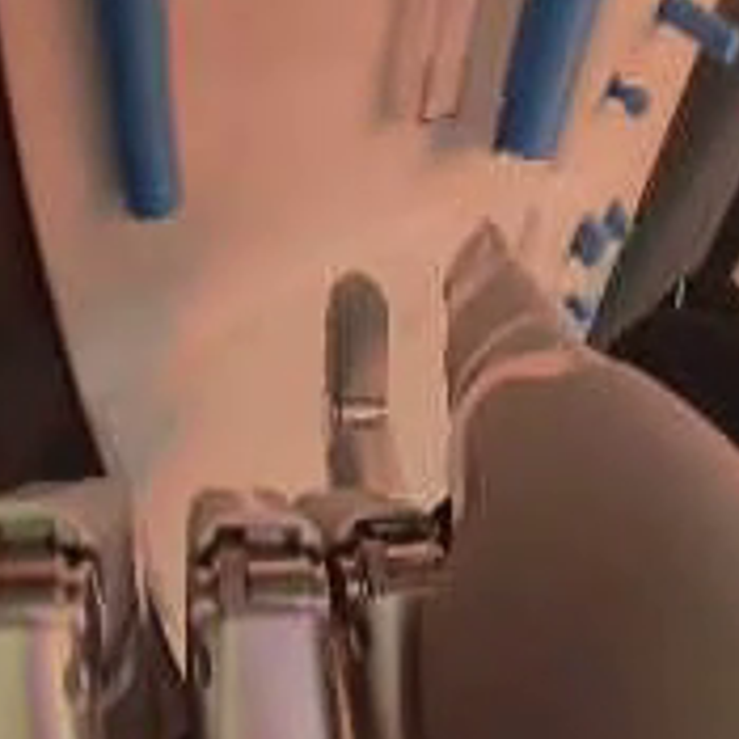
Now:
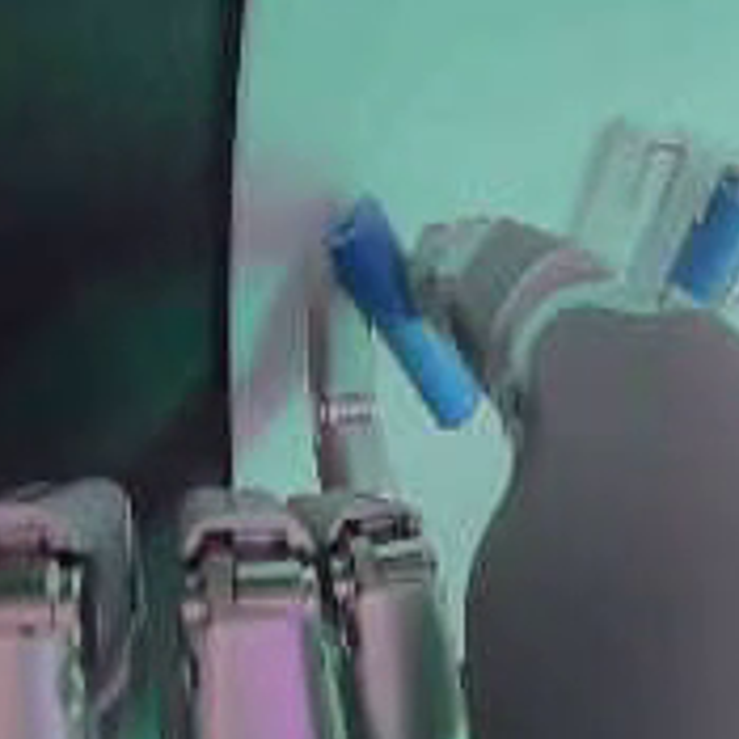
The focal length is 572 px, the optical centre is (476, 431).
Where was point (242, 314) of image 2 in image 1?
[46, 189]
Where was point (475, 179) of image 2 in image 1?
out of view
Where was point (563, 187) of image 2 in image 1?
out of view
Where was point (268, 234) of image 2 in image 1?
[55, 93]
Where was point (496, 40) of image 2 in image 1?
out of view
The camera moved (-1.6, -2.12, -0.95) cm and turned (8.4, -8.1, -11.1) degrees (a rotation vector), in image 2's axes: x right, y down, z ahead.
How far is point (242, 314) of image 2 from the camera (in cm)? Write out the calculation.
Same point in image 1: (46, 189)
Lens distortion: too large to triangulate
Depth by eye ≈ 13.3 cm
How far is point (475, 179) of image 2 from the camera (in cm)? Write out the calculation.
Same point in image 1: out of view, so can't triangulate
Depth by eye ≈ 14.7 cm
